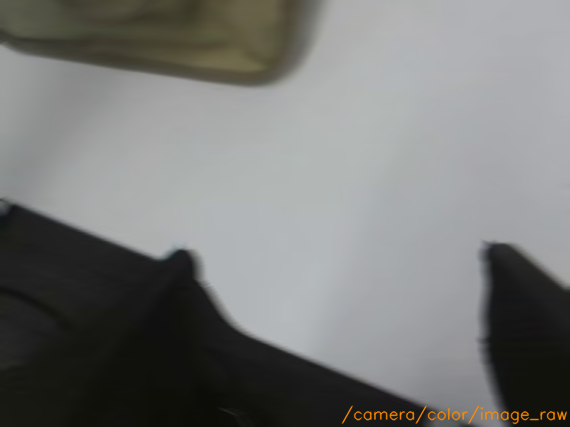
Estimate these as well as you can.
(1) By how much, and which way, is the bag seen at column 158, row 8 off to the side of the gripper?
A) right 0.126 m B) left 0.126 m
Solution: B)
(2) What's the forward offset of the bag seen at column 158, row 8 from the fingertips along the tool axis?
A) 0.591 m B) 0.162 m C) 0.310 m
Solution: C)
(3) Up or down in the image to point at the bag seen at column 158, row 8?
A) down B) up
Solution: B)
